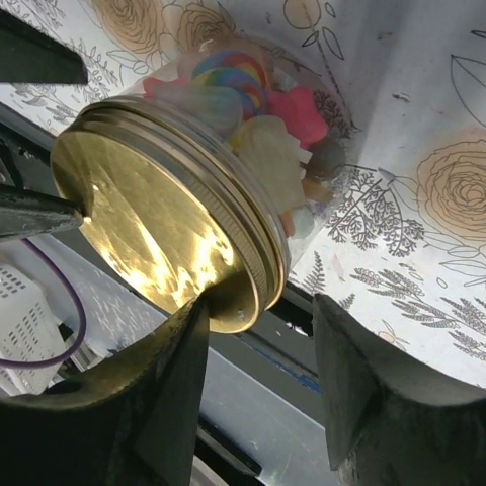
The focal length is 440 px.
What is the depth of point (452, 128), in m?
0.127
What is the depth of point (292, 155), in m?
0.130
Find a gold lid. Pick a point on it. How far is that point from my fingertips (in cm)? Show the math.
Where the fingertips would meet: pixel (260, 302), depth ≈ 14.9 cm
Gold lid: pixel (179, 228), depth ≈ 12.1 cm
Forward = object depth - fingertip depth = 12.1 - 14.9 = -2.8 cm
Right of the fingertips ≈ -2.2 cm
Down from the fingertips ≈ -2.4 cm
Total distance = sqrt(forward^2 + right^2 + down^2) = sqrt((-2.8)^2 + (-2.2)^2 + (-2.4)^2) = 4.3 cm
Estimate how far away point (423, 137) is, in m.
0.134
